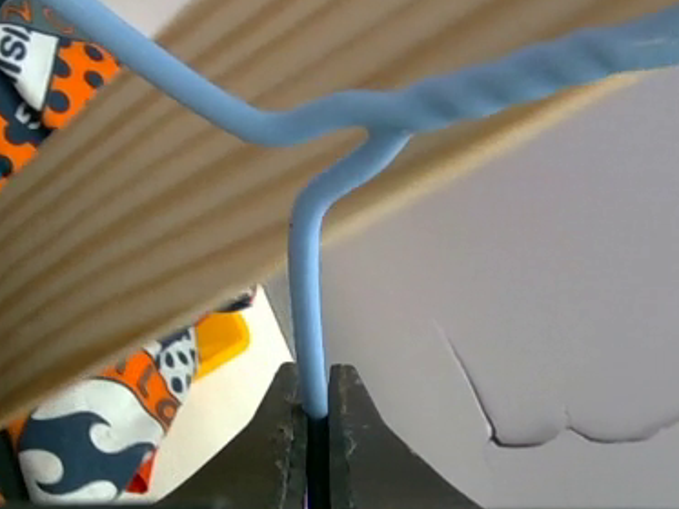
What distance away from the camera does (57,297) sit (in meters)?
0.159

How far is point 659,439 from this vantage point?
69.4 centimetres

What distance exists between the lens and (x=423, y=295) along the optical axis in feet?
2.625

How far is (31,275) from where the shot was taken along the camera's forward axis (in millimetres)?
163

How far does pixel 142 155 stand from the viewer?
0.132 metres

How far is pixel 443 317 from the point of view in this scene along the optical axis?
0.793 metres

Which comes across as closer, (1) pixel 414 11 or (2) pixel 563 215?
(1) pixel 414 11

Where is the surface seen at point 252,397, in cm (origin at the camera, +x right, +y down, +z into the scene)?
(-9.4, 14.9, 75.7)

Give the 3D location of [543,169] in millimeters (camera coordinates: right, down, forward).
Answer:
(197, -84, 699)

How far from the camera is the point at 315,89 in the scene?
108mm

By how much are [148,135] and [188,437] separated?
580 millimetres

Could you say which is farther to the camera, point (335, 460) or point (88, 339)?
point (88, 339)

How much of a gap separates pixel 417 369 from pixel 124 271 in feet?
2.311

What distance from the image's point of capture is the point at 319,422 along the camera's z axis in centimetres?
10.9

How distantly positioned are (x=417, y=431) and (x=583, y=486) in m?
0.194

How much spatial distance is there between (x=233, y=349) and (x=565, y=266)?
333mm

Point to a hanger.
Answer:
[306, 280]

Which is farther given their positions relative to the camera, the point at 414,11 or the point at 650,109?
the point at 650,109
